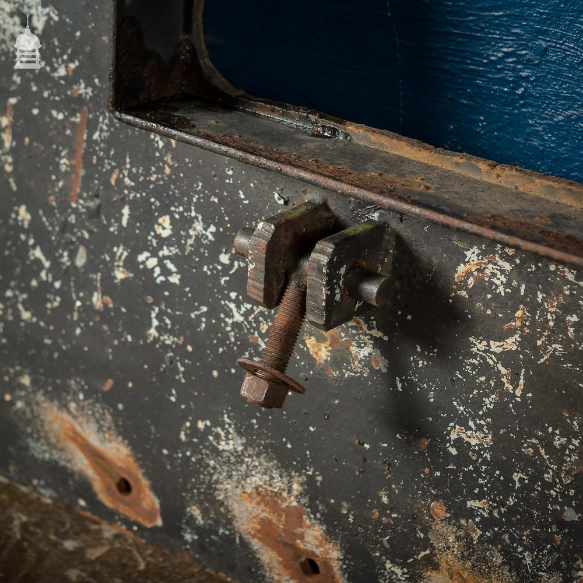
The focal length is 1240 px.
- Looking at this picture, how long is the hex nut? A rough figure will do. Reply in plain English.
- It's 2 cm long.
- In this image, is the threaded bolt located at 277,350 narrower than 1 cm? Reply YES or NO.
- NO
- From where this photo was taken, how far away is the threaded bolt located at 277,350? A rough figure will do. Reply in plain English.
- Somewhere near 55 cm.
